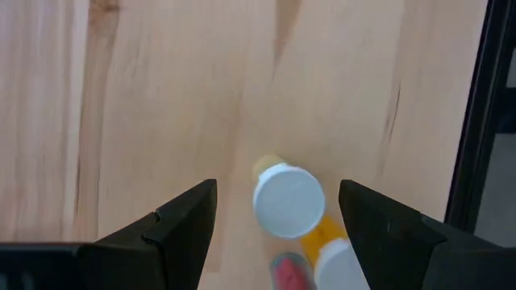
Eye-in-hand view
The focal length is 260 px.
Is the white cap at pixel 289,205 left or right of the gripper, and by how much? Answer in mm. 1 right
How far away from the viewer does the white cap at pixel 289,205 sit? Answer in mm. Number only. 98
